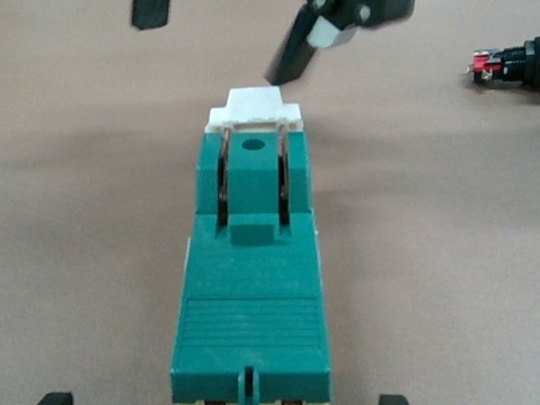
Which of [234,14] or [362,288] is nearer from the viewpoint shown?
[362,288]

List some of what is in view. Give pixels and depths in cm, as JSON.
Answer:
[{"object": "load switch", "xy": [254, 276], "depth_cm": 15.8}, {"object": "white lever", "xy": [257, 108], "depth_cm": 21.6}]

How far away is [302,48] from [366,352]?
0.150m

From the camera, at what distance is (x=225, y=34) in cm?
45.3

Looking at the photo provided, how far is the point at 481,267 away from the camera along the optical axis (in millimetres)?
206

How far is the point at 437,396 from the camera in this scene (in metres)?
0.158

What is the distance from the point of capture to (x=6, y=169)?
0.273 meters

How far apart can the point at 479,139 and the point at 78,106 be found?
248mm

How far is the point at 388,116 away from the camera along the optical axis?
32.0 centimetres

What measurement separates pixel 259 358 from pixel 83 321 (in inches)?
3.22

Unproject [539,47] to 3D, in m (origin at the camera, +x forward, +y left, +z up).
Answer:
(0.339, -0.173, 0.099)

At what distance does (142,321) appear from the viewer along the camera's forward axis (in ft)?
0.604

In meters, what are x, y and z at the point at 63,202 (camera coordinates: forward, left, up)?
(0.247, 0.100, 0.000)

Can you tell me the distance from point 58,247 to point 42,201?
0.040 m

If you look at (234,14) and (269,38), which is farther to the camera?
(234,14)

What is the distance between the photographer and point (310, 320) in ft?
0.472

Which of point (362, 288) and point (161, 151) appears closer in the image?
point (362, 288)

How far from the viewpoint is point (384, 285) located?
198 mm
